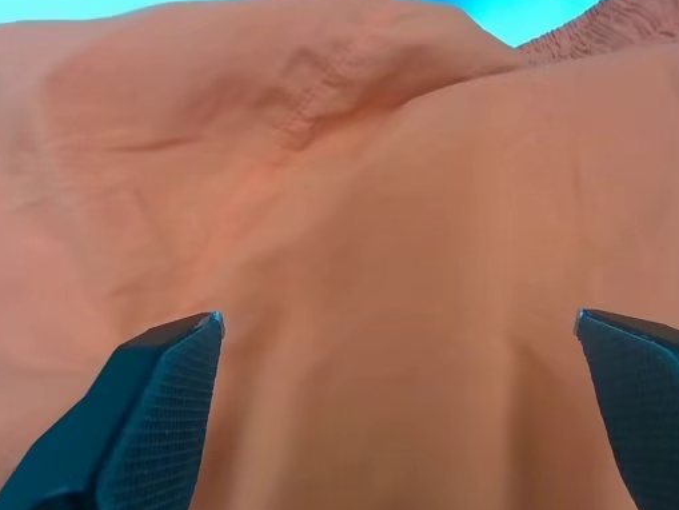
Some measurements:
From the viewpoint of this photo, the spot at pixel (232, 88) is 15.5 cm away.
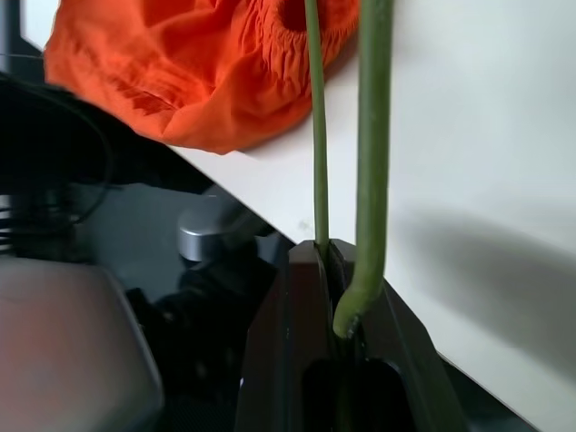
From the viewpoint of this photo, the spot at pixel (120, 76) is 21.8 cm away.
